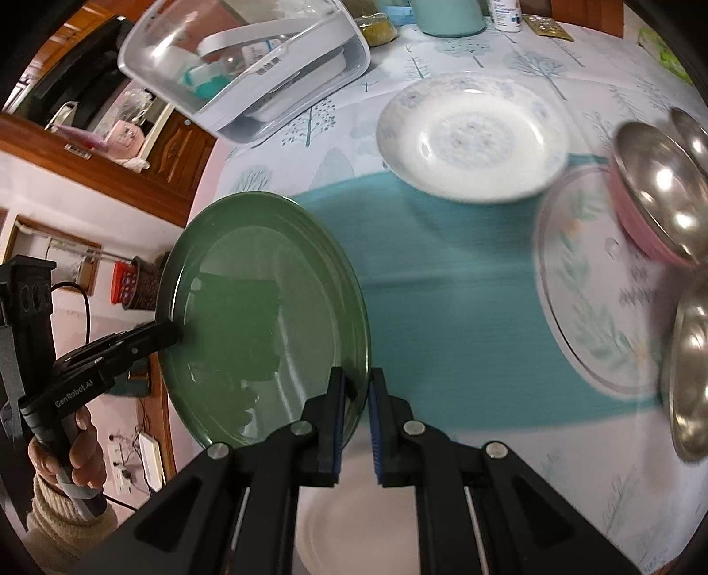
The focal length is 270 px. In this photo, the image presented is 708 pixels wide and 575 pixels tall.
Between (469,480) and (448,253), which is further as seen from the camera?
(448,253)

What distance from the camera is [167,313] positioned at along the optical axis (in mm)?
175

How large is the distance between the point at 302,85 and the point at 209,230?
0.875 feet

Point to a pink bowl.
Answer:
(642, 230)

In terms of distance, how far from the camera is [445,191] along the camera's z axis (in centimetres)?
19.1

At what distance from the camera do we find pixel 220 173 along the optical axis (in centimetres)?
36.9

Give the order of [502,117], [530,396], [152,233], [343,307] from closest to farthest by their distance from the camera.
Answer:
1. [343,307]
2. [530,396]
3. [502,117]
4. [152,233]

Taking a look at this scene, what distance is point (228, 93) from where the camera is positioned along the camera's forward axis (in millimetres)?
223

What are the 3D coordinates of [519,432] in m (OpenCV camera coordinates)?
(0.118, 0.092, 0.151)

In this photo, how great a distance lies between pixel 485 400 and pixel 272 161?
35.8cm

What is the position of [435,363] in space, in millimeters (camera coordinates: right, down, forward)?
(58, 43, 188)

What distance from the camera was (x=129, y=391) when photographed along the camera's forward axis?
907mm

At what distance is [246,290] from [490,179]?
0.674 ft

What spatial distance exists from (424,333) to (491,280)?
65mm

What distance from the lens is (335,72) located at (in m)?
0.265

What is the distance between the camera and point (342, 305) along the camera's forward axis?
127 millimetres

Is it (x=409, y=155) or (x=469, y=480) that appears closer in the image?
(x=469, y=480)

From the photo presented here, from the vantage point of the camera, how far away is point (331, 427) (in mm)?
80
